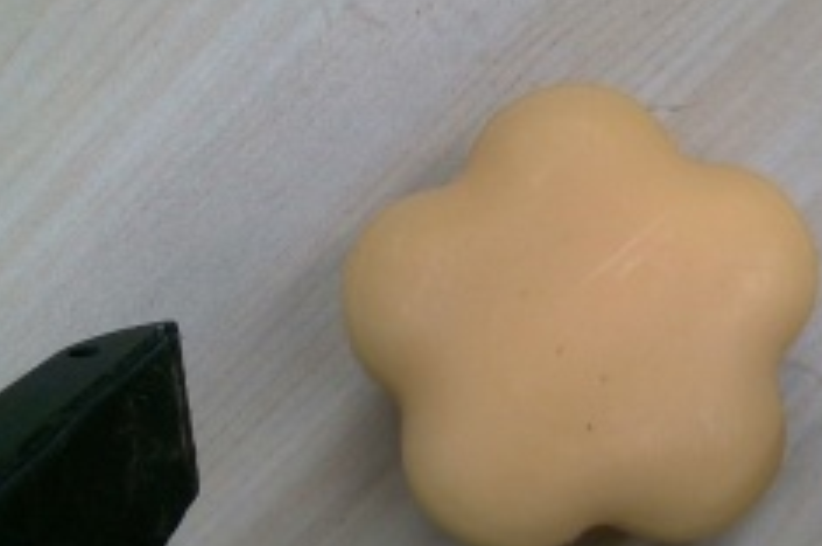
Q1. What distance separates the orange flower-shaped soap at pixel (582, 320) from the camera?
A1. About 9 cm.

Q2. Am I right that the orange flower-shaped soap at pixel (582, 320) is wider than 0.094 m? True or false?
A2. False.

